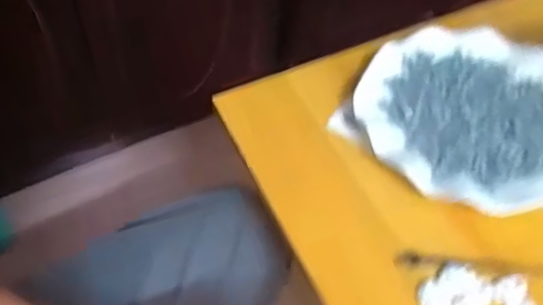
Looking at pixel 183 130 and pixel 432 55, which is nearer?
pixel 432 55

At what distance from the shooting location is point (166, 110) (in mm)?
1097

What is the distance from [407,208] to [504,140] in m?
0.102

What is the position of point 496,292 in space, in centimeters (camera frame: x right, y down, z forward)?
(15.6, 10.0, 45.0)

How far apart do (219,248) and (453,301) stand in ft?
0.605

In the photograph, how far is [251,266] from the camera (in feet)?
1.664

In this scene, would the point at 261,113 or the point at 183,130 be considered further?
the point at 183,130

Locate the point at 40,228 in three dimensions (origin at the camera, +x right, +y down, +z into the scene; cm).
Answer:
(-42.5, 14.2, 98.5)

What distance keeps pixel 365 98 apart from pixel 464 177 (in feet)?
0.332

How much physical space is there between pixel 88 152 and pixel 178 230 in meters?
0.614

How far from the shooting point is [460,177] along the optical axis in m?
0.493

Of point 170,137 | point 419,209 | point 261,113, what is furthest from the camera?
point 170,137

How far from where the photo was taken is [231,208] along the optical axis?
0.516 metres

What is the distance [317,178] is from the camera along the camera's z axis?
19.99 inches

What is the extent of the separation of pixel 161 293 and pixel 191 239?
53mm

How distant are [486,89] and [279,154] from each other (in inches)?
7.40

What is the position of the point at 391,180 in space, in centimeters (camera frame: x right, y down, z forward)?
(9.4, 2.3, 49.7)

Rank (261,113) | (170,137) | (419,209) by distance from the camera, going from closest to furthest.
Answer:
1. (419,209)
2. (261,113)
3. (170,137)

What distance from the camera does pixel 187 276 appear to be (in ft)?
1.626

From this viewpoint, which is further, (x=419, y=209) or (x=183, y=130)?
(x=183, y=130)

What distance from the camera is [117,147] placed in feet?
3.538

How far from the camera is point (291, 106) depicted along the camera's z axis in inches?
21.11

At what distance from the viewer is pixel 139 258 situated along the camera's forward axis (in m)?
0.502
